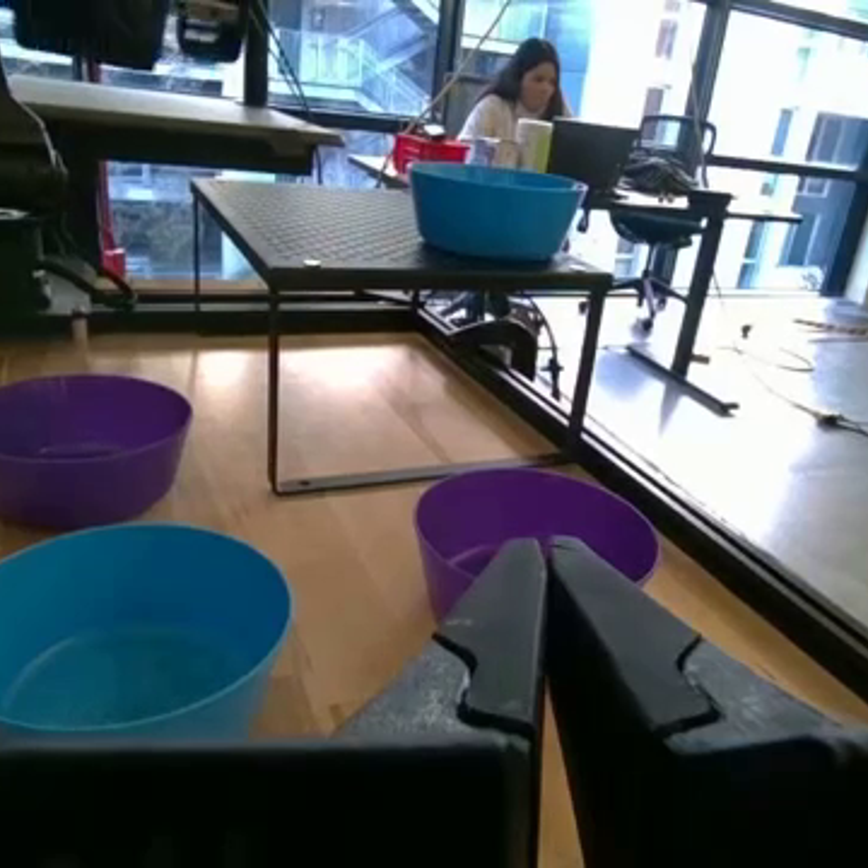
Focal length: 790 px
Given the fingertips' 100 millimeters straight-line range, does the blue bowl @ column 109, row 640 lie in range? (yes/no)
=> No
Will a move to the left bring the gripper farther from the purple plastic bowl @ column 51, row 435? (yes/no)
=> No
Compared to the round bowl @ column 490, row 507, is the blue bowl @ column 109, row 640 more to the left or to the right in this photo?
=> Left
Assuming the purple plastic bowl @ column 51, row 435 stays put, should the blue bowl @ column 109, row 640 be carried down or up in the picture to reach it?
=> Up
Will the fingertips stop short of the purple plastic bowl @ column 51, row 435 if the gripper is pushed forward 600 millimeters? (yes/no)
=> No
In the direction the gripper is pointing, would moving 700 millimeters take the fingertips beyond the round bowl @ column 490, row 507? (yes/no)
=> Yes
